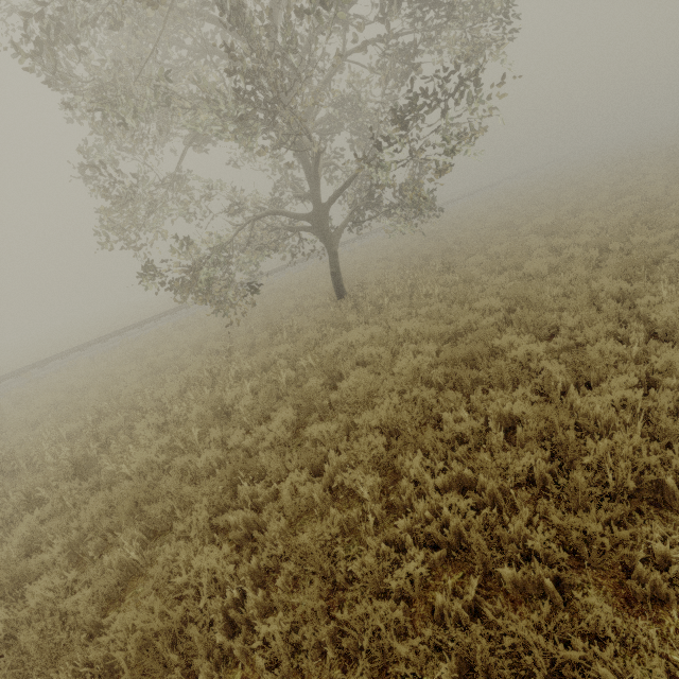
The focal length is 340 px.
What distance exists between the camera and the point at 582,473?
11.8ft

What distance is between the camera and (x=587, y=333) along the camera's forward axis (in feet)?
18.6

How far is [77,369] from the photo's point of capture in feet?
55.1

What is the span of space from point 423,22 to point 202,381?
37.5ft

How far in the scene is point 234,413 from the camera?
7.40 m

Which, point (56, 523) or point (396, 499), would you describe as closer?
point (396, 499)

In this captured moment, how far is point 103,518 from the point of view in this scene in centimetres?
548

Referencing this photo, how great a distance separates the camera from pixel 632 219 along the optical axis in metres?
10.4

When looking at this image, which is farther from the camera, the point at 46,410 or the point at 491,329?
the point at 46,410

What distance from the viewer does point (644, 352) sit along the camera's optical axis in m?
5.52

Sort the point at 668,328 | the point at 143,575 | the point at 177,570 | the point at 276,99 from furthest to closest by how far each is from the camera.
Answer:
the point at 276,99, the point at 668,328, the point at 143,575, the point at 177,570

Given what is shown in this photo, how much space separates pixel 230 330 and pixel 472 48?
43.1 feet

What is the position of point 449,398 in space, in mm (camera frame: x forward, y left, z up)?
(5602, -1812, -972)

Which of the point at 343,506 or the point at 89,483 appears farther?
the point at 89,483

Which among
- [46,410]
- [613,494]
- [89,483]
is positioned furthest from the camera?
[46,410]

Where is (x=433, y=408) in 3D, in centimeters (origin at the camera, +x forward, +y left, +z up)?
(553, -153, -113)

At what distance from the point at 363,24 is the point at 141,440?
38.0 ft

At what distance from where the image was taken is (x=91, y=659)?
3.34m

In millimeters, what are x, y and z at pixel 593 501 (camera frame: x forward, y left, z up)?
(3412, -2554, -1626)

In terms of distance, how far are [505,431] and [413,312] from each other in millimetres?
5423
